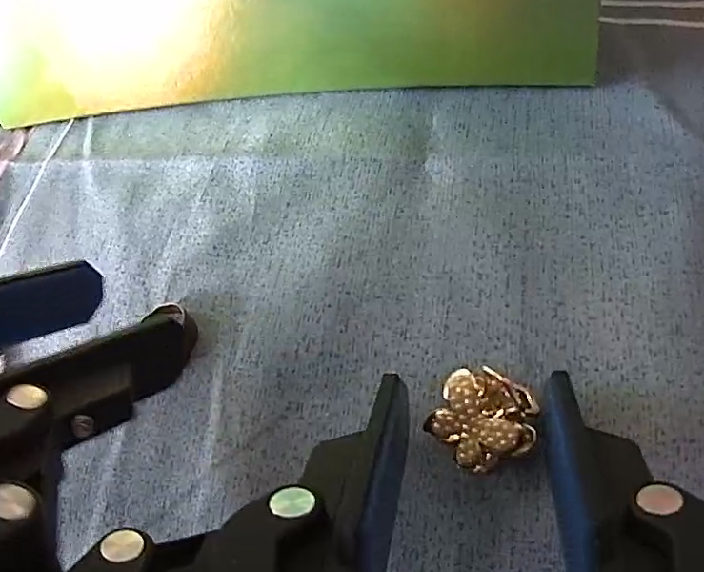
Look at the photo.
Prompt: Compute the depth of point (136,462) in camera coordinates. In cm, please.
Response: 14 cm.

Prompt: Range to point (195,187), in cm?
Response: 19 cm.

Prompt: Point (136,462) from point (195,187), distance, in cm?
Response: 9 cm.

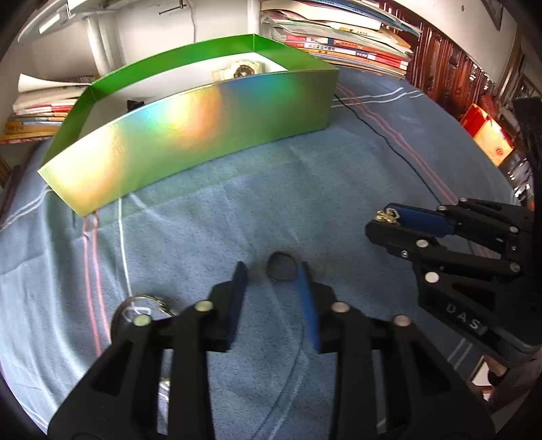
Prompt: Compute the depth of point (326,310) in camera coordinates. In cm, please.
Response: 8 cm.

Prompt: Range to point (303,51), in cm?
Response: 17 cm.

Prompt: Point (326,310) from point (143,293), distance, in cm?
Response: 12 cm.

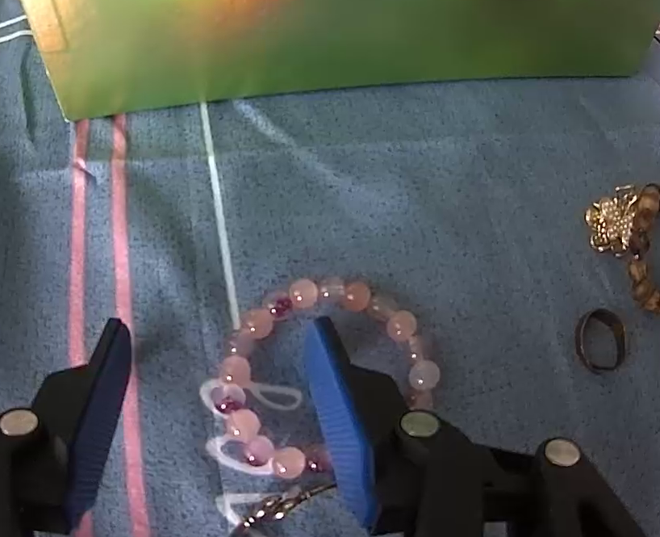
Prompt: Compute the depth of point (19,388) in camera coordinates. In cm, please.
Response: 11 cm.

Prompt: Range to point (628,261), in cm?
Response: 16 cm.

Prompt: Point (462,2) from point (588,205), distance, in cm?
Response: 9 cm.

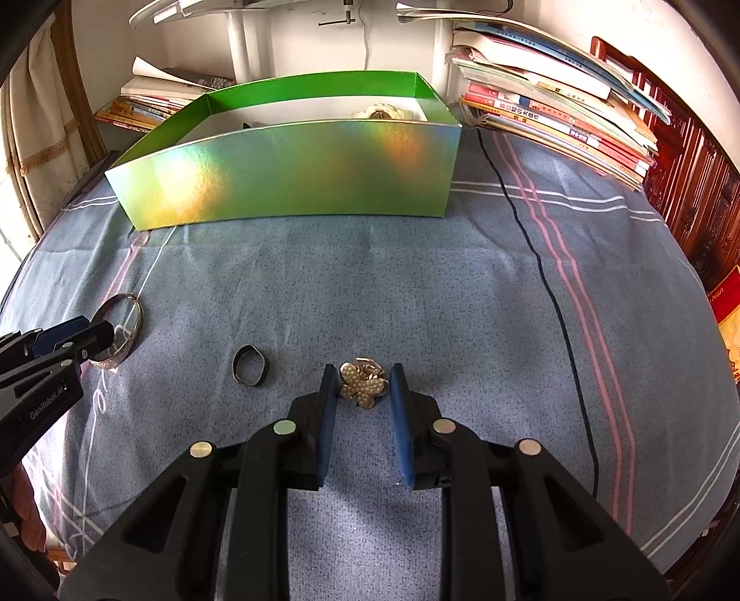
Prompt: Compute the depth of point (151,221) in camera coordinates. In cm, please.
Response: 19 cm.

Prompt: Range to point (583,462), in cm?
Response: 10 cm.

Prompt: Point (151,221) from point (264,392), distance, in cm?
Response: 19 cm.

